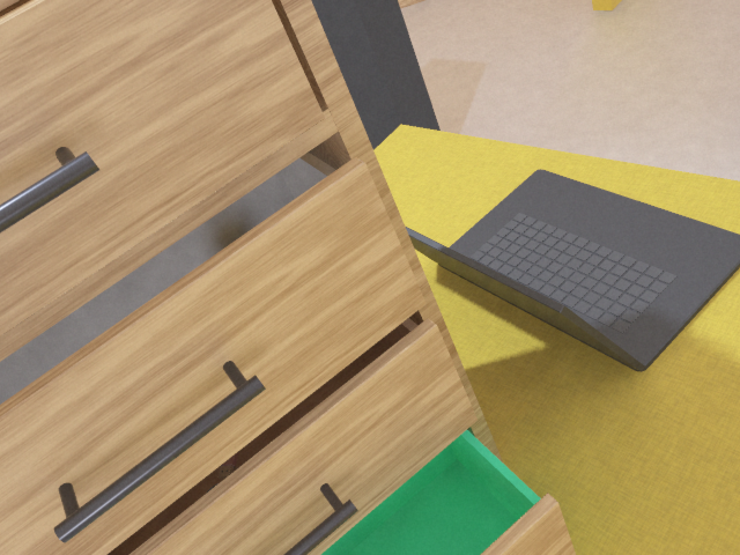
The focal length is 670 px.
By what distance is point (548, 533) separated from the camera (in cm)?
56.0

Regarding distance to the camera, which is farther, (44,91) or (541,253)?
(541,253)

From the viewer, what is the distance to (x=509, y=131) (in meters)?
2.604

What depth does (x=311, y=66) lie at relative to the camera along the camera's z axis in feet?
1.376

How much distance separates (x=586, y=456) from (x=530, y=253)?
1.063ft

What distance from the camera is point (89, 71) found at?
343 millimetres

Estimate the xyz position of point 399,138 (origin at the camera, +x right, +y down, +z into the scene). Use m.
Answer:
(0.059, -0.276, 1.324)

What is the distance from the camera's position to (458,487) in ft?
2.394

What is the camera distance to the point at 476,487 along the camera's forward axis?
2.369 ft

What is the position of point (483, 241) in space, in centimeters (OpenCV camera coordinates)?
(17.2, -5.5, 100.9)

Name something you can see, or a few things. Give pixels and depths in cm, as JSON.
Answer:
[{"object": "laptop", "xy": [594, 264], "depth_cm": 89.8}]

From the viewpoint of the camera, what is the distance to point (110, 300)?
0.554 meters

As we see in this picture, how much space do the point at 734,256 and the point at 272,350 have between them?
2.136 ft

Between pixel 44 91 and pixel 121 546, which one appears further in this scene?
pixel 121 546

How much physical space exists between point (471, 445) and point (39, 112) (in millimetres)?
469

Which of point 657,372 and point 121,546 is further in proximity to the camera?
point 657,372

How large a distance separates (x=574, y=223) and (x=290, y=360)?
636 mm

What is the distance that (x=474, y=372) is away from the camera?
2.812 feet
